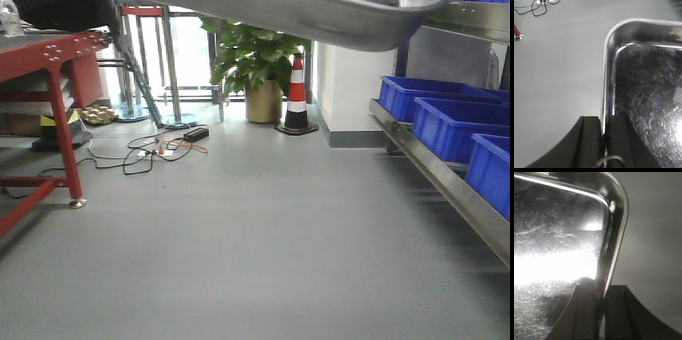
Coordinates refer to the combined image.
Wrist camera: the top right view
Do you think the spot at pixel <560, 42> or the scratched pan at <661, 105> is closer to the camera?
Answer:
The scratched pan at <661, 105>, I think.
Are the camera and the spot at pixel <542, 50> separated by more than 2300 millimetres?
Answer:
No
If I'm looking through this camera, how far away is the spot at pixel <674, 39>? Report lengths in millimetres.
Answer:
191 millimetres.
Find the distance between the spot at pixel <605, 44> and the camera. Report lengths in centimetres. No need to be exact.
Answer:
Roughly 18 centimetres from the viewpoint.
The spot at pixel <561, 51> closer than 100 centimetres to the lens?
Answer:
No
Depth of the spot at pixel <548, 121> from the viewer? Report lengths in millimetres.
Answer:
1327 millimetres, roughly.
